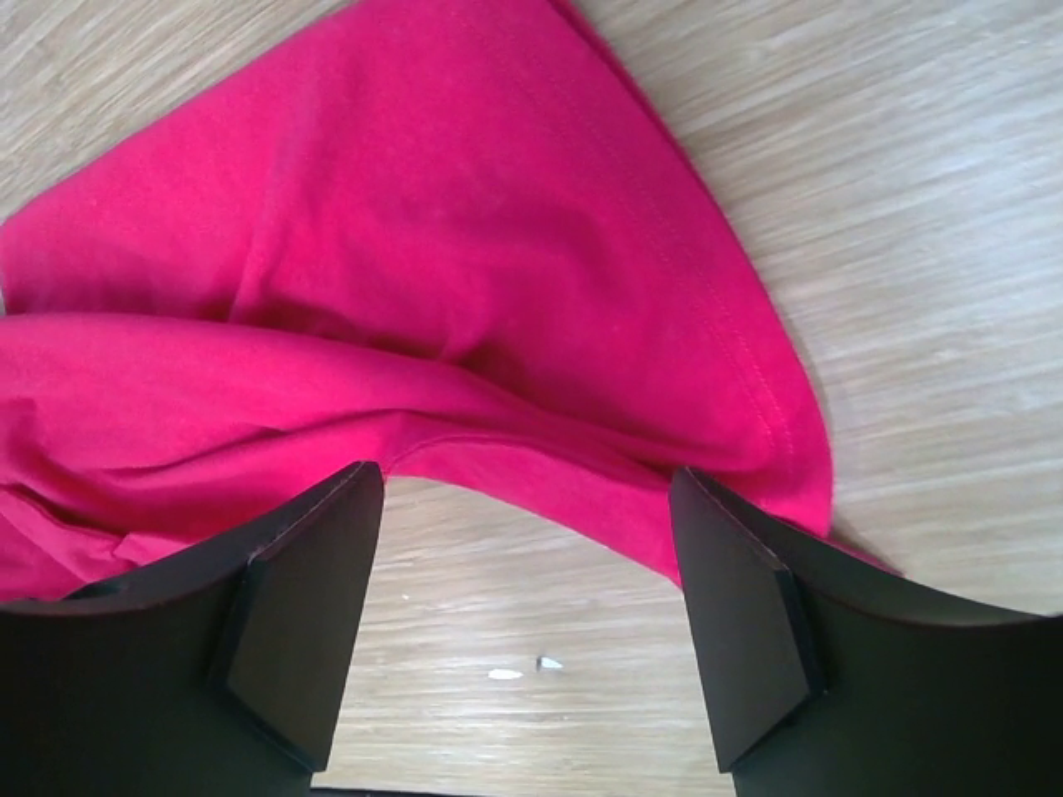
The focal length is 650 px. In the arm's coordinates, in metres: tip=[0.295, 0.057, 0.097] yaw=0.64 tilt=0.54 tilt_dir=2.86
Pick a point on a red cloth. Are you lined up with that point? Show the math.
Red cloth: pixel (422, 248)
Spot straight below the gripper: (606, 354)
Offset right in the picture ≈ -0.063 m
Offset up in the picture ≈ 0.031 m
Picture right, in the arm's axes = (cos(yaw), sin(yaw)) = (cos(0.64), sin(0.64)) = (0.802, 0.597)
Picture up, in the arm's axes = (-sin(yaw), cos(yaw)) = (-0.597, 0.802)
Move = offset right × picture right + offset up × picture up = -0.063 × (0.802, 0.597) + 0.031 × (-0.597, 0.802) = (-0.069, -0.013) m
Goal = tip + move = (0.295, 0.057) + (-0.069, -0.013) = (0.226, 0.044) m
Distance to move = √((-0.069)² + (-0.013)²) = 0.070 m
Lined up (within 0.02 m)? 0.070 ≥ 0.02, so no
